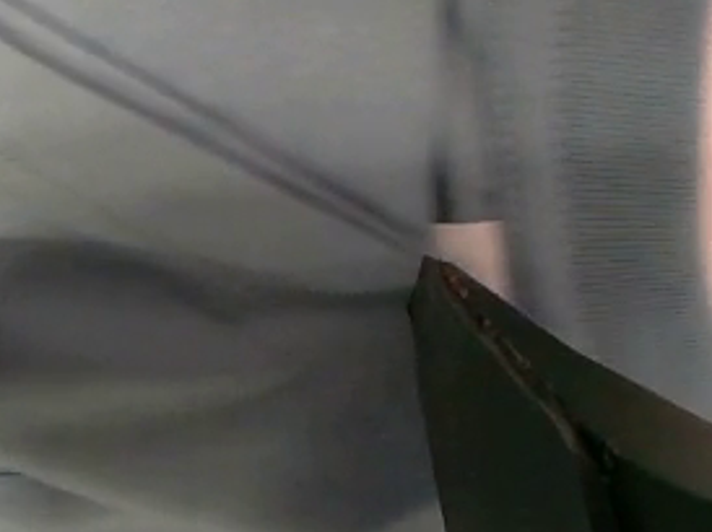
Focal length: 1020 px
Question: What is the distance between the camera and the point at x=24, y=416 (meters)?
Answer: about 0.159 m

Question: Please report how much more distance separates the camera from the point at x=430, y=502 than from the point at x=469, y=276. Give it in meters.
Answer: about 0.024 m

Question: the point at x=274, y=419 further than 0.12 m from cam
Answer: yes

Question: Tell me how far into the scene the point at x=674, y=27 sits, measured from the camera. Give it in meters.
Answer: about 0.134 m

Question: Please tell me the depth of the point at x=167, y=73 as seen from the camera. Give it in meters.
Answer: about 0.134 m

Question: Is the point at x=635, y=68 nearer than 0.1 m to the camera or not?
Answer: no

